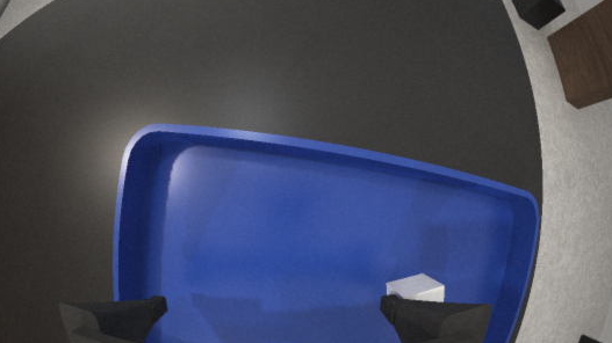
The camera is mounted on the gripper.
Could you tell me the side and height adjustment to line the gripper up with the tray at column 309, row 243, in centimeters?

Translate 1.9cm right and 2.7cm up.

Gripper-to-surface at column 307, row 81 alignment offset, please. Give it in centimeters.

1.9cm right and 11.5cm up, then it's aligned.

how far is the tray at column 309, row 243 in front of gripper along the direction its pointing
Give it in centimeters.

I'd say 1.9cm.

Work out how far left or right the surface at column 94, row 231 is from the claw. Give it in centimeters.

My estimate is 11.9cm left.

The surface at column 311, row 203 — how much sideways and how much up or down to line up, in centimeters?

Shift 2.0cm right and 4.8cm up.

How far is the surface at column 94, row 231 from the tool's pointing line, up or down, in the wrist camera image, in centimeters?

Shift 2.9cm up to line up.

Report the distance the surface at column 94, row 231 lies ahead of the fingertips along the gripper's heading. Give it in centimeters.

Roughly 2.4cm ahead of the tips.

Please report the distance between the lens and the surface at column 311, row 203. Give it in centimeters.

About 12.4cm from the camera.

